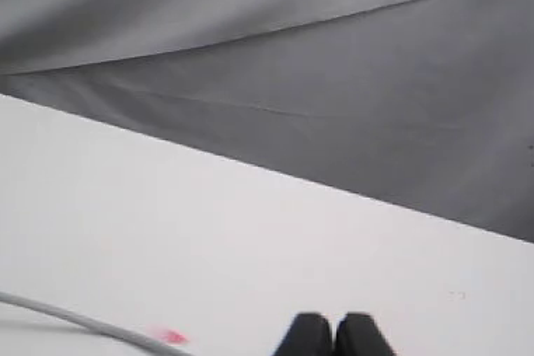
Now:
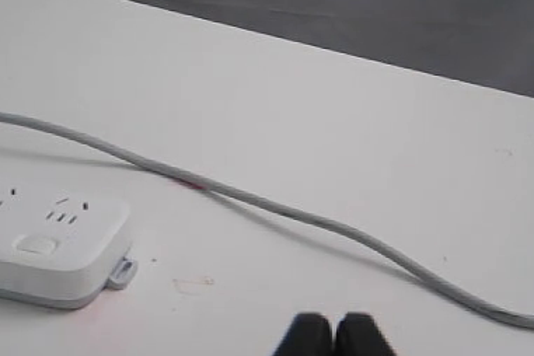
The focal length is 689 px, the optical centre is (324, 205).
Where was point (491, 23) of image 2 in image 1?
[460, 129]
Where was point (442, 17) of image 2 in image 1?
[414, 122]
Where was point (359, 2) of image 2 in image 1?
[336, 104]
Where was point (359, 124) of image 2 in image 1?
[321, 267]
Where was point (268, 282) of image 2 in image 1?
out of view
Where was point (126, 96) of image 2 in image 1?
[103, 240]
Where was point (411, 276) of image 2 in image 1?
out of view
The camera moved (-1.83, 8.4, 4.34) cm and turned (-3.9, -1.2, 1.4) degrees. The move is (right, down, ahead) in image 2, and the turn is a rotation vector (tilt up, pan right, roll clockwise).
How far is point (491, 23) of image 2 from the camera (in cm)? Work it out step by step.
Same point in image 1: (460, 129)
Lens distortion: small
With the camera's turn undone = (460, 129) rotated by (3.9, 1.2, -1.4) degrees = (474, 77)
Parallax in y = 77 - 23 = 54 px
Pixels from centre = 77 - 205 = -128 px
Depth = (focal length * move down - pixels from centre * move ahead) / parallax = (689 * 8.4 - (-128) * 4.34) / 54 = (5787.6 - (-555.52)) / 54 = 6343.12 / 54 = 117.5 cm
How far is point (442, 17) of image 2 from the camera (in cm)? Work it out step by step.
Same point in image 1: (414, 122)
Lens distortion: small
With the camera's turn undone = (414, 122) rotated by (3.9, 1.2, -1.4) degrees = (427, 71)
Parallax in y = 71 - 17 = 54 px
Pixels from centre = 71 - 205 = -134 px
Depth = (focal length * move down - pixels from centre * move ahead) / parallax = (689 * 8.4 - (-134) * 4.34) / 54 = (5787.6 - (-581.56)) / 54 = 6369.16 / 54 = 117.9 cm
